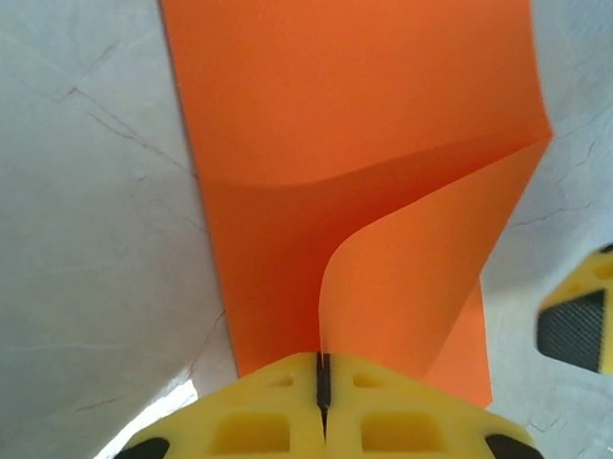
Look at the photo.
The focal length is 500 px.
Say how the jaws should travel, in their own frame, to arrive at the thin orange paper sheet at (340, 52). Right 0.4cm, up 5.0cm and forward 5.8cm.
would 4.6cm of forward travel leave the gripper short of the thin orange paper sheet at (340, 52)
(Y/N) Y.
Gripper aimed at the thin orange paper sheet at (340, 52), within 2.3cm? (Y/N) N.
